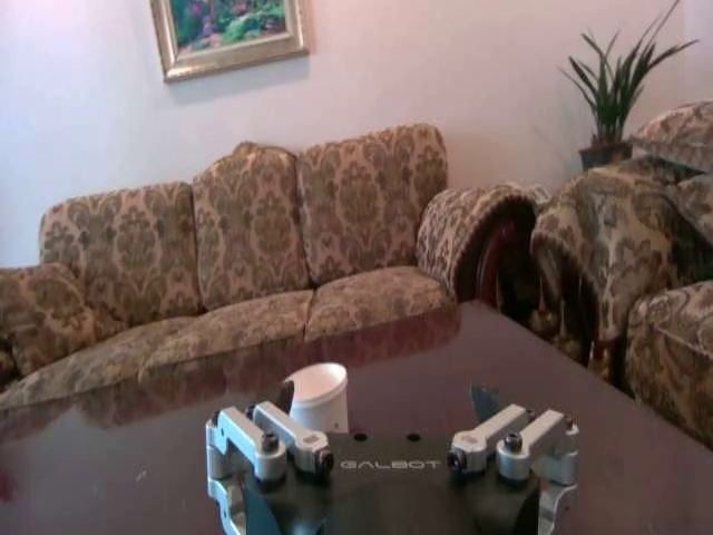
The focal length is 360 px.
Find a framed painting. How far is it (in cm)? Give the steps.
Pixel: (206, 36)
Edge pixels: (159, 41), (304, 28)
Size in pixels = √((304 − 159)² + (41 − 28)²) = 146 px
Physical size ≈ 78.0 cm
Distance = focal length × physical size / size in pixels = 360 × 78.0 / 146 = 192.3 cm
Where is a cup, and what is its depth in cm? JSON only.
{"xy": [318, 409], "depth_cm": 37.1}
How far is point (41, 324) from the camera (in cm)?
135.9
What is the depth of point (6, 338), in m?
1.306
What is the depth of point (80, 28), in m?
1.915
